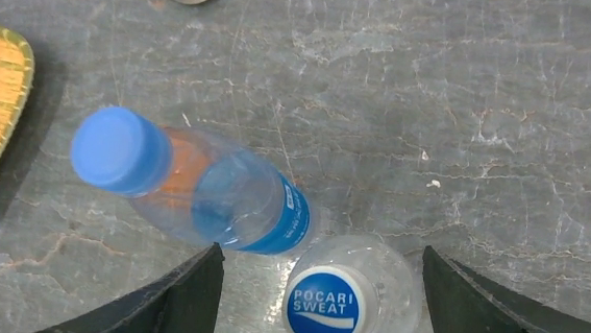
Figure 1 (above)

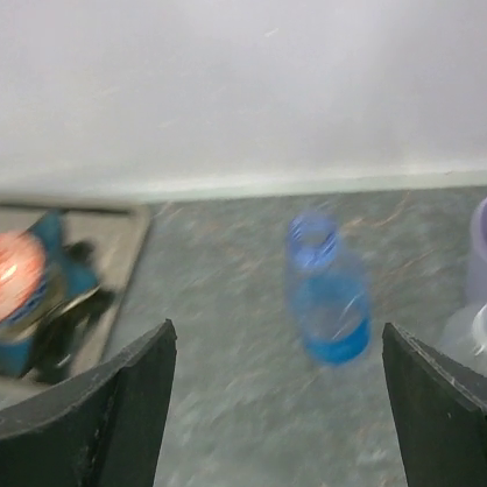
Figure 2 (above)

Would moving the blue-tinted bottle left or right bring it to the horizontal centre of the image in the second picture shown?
left

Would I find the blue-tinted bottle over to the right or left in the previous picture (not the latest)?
left

